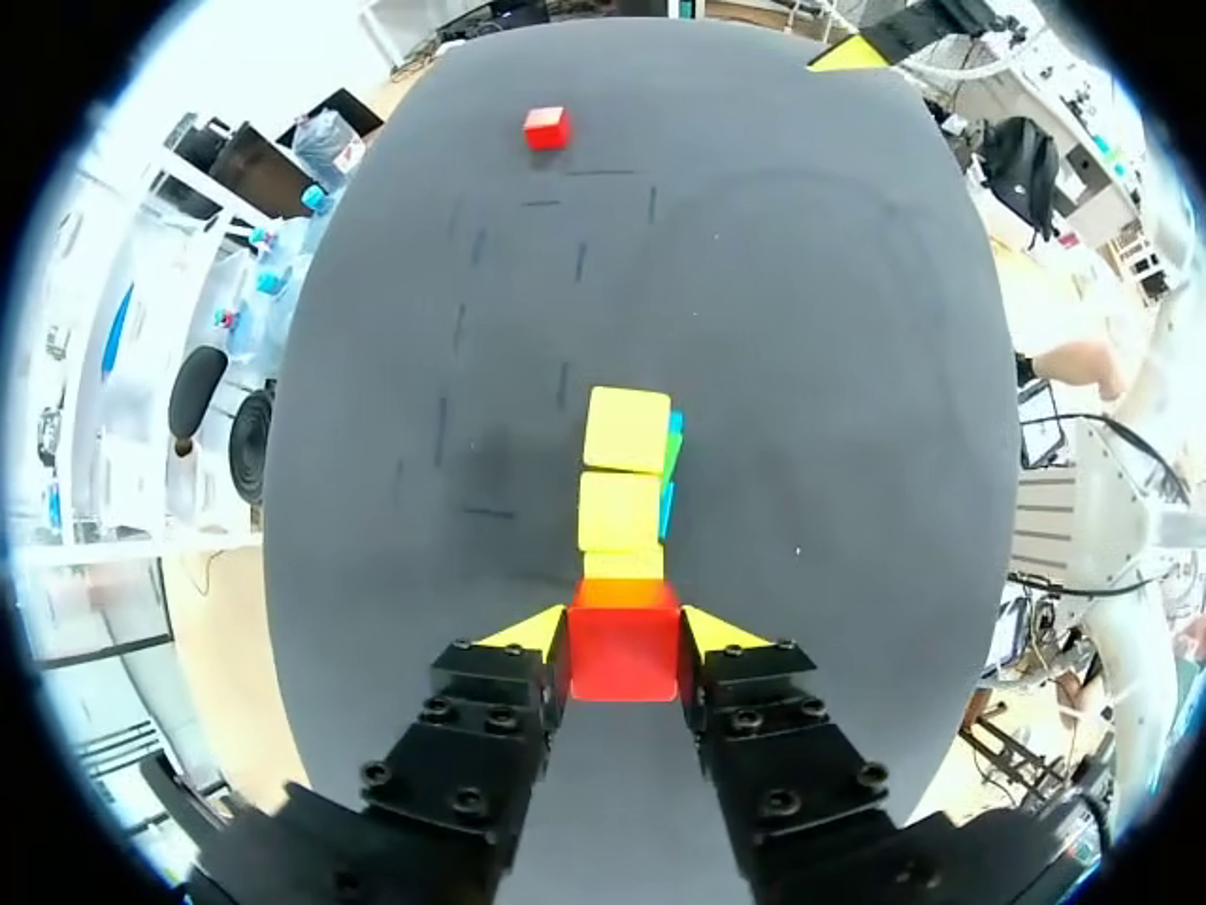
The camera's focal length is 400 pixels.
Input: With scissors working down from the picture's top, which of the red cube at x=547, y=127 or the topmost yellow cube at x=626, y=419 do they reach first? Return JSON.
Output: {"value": "the red cube"}
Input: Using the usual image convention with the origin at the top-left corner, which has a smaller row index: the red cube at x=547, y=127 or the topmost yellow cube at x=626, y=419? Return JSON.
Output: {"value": "the red cube"}
